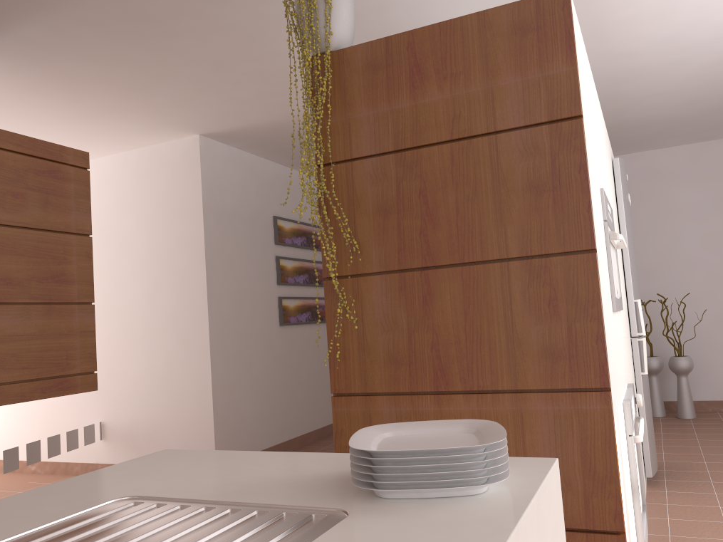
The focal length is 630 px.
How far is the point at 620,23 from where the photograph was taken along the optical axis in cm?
330

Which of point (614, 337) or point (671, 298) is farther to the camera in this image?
point (671, 298)

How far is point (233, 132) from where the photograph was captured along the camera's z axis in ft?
15.3

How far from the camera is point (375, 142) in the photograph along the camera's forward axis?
2142mm

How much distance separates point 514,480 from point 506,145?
4.18 ft

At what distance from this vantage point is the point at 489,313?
1.95m

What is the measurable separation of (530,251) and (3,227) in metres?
2.23

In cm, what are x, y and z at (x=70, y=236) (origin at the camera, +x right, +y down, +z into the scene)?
(-141, -17, 306)

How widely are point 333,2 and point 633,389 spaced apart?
1987mm

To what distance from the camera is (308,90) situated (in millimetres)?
2196

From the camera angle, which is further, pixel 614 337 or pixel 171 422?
pixel 171 422

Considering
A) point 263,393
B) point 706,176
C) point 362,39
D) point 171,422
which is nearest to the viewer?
point 362,39

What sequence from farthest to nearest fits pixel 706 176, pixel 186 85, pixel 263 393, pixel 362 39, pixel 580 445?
1. pixel 706 176
2. pixel 263 393
3. pixel 186 85
4. pixel 362 39
5. pixel 580 445

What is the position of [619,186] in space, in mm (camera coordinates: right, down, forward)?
(1503, -494, 3683)

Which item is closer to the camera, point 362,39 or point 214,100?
point 362,39

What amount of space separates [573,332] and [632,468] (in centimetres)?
74

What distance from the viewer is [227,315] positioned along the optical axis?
473cm

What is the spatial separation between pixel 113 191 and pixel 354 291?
3.48 m

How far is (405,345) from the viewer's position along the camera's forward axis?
206cm

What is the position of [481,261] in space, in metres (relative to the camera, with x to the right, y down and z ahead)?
(0.37, -0.03, 1.97)

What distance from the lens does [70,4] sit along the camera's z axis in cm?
273

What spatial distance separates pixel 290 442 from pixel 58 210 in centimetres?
303

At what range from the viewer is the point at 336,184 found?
86.5 inches
